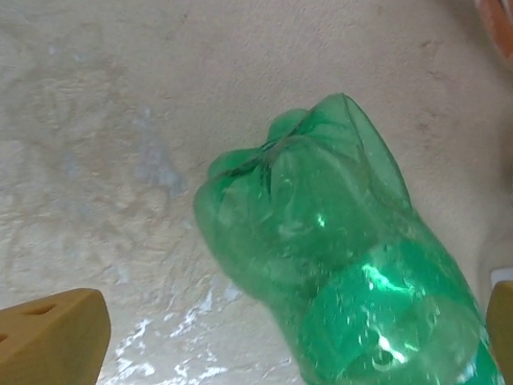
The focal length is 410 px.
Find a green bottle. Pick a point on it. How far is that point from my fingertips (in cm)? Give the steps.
Where the fingertips would meet: pixel (294, 303), depth ≈ 9.4 cm
Green bottle: pixel (308, 219), depth ≈ 10.4 cm
Ahead = object depth − fingertip depth = 10.4 − 9.4 = 1.0 cm
Right of the fingertips ≈ 0.4 cm
Down from the fingertips ≈ -1.8 cm
Straight-line distance = √(ahead² + right² + down²) = √(1.0² + 0.4² + (-1.8)²) = 2.1 cm
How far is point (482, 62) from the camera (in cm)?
18.2
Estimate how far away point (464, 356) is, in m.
0.114
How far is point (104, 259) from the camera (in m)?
0.145
